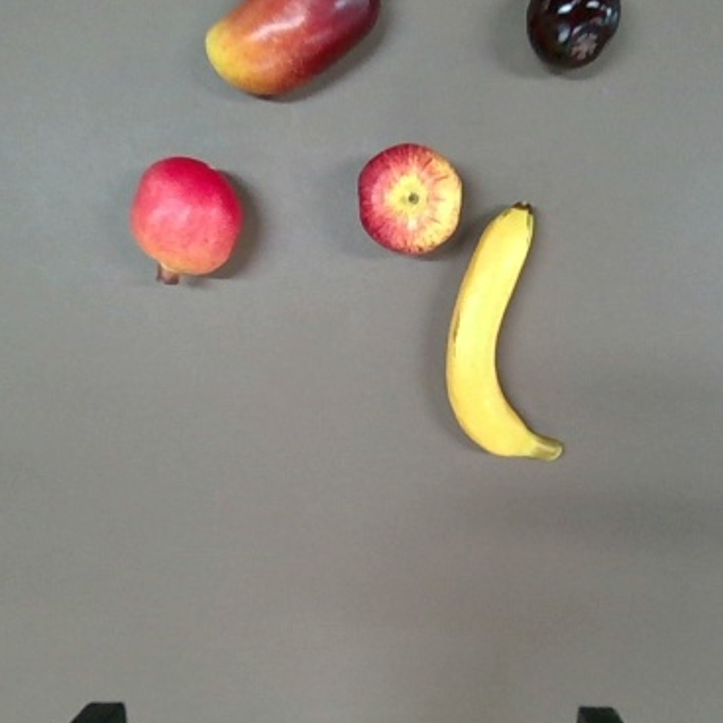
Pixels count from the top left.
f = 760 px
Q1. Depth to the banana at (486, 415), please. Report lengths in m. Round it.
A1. 0.57 m

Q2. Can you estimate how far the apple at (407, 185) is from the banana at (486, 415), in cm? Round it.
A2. 17 cm

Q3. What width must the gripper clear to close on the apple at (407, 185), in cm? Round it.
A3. 7 cm

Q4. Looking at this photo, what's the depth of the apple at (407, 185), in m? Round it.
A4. 0.50 m

